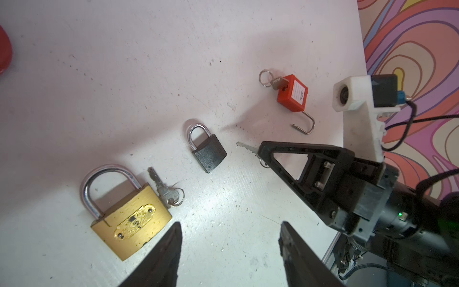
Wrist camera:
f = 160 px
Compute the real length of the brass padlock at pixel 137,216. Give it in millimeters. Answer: 72 mm
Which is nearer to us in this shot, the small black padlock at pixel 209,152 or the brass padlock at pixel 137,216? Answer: the brass padlock
